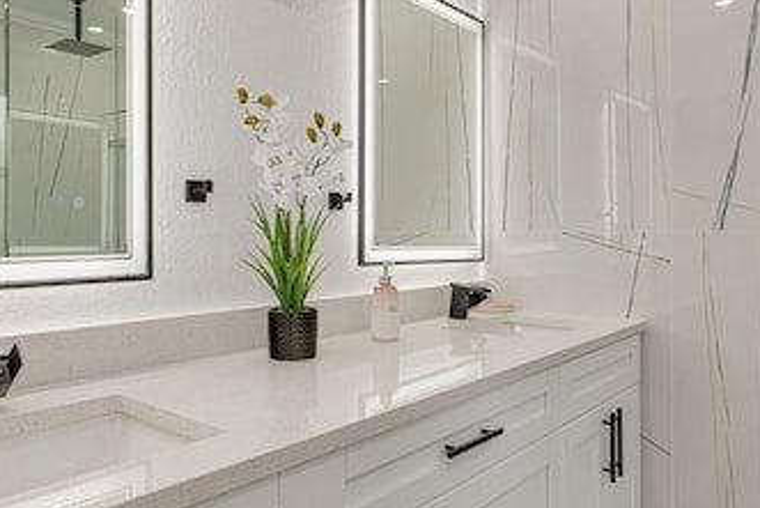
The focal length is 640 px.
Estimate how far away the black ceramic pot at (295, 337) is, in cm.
149.0
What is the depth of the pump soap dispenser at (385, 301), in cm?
176.1
